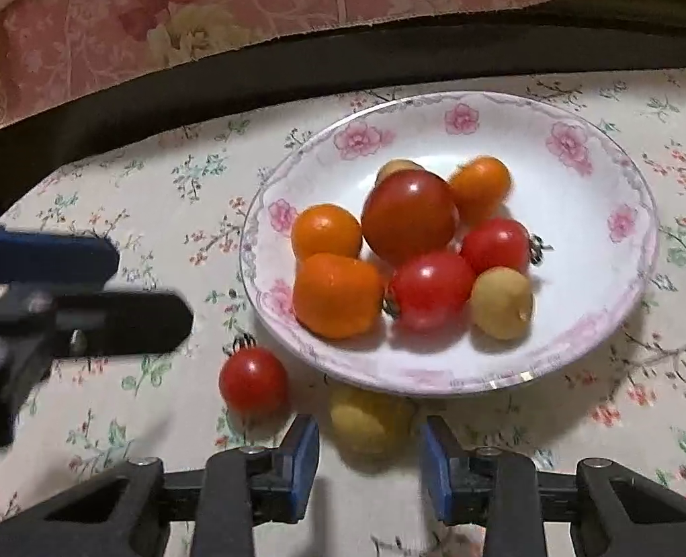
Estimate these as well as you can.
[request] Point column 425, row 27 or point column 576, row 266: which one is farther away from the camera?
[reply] point column 425, row 27
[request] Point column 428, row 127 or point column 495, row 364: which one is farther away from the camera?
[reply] point column 428, row 127
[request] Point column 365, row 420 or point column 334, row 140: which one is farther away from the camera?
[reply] point column 334, row 140
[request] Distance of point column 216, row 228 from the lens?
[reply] 0.287 m
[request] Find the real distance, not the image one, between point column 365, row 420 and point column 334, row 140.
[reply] 0.159 m
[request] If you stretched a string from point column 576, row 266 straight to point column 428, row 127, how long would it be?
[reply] 0.118 m
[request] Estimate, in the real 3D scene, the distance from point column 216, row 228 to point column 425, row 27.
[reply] 0.189 m
